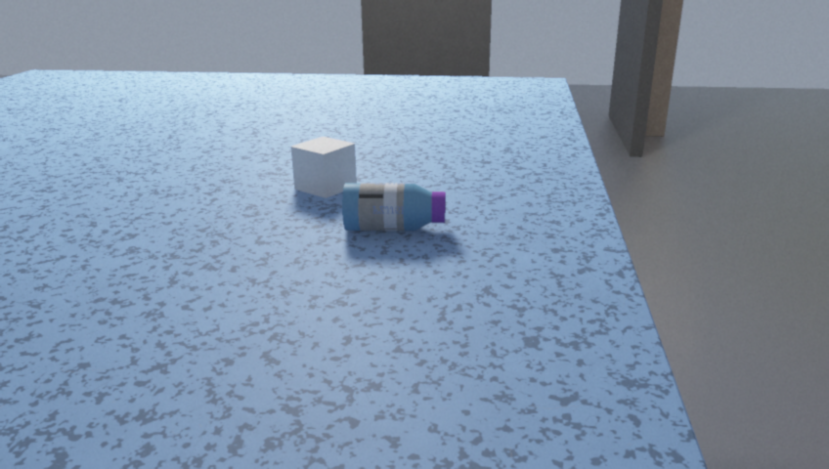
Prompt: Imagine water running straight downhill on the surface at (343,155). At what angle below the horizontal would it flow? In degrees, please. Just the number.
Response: 90

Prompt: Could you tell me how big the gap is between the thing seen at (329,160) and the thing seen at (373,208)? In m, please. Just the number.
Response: 0.070

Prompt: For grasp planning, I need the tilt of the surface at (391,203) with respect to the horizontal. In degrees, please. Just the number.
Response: 61

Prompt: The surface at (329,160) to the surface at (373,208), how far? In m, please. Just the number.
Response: 0.127

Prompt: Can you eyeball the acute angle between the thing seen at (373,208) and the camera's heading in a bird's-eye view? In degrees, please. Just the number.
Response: 87

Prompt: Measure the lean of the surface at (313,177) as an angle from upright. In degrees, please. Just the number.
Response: 0

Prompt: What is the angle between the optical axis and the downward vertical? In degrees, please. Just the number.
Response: 66

